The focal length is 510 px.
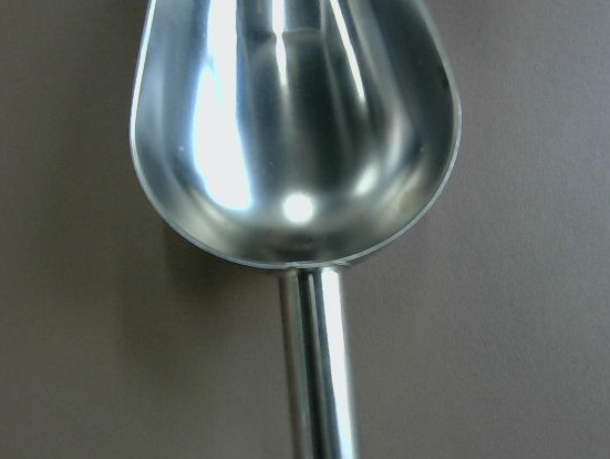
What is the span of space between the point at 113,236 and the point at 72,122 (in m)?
0.047

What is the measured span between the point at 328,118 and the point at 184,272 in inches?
2.99

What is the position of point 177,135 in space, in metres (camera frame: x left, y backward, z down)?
(0.040, -0.160, -0.029)

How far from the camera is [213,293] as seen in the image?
18.7 centimetres

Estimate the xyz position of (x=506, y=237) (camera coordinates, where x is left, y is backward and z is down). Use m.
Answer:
(-0.073, -0.189, 0.003)

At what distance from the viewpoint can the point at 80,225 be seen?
0.619 ft

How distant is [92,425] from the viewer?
18.2 cm

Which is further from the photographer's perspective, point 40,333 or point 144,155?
point 40,333

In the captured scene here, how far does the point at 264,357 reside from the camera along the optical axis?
18.4 centimetres

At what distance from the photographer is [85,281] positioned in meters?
0.187

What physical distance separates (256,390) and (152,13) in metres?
0.132

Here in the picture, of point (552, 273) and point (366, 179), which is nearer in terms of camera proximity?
point (366, 179)

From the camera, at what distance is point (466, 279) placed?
188 mm

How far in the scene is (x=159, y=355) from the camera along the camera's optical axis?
18.4 centimetres

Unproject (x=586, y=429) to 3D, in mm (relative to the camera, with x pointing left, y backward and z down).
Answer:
(-99, -183, 71)

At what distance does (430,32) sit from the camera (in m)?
0.166

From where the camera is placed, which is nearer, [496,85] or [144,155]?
[144,155]

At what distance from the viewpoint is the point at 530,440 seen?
7.18 inches

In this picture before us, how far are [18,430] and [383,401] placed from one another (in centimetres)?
13.3

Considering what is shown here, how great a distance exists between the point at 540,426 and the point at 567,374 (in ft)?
0.068

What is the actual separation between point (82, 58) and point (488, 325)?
182mm
